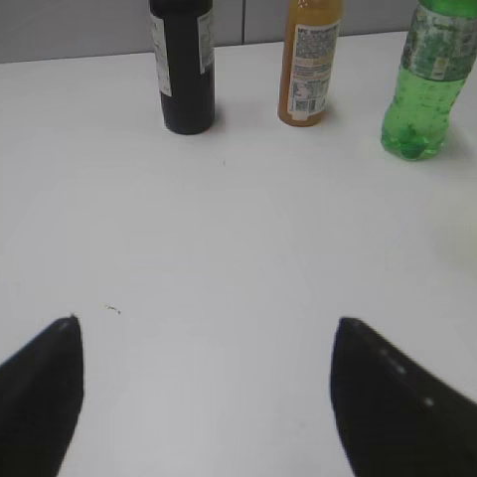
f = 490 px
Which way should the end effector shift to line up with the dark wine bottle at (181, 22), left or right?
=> left
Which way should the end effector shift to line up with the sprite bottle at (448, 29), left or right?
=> right
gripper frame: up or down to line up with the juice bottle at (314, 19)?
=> up
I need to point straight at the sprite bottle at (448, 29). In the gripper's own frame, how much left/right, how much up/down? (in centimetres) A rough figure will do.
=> 19 right, 8 up
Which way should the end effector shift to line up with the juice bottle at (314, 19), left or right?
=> right
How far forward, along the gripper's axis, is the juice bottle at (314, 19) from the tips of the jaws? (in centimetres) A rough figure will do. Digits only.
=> 38
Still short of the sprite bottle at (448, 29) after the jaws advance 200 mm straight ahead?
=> yes
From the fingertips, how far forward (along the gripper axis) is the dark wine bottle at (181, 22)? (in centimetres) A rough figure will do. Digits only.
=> 38
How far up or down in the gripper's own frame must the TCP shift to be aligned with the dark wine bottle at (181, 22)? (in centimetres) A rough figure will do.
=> 9 up
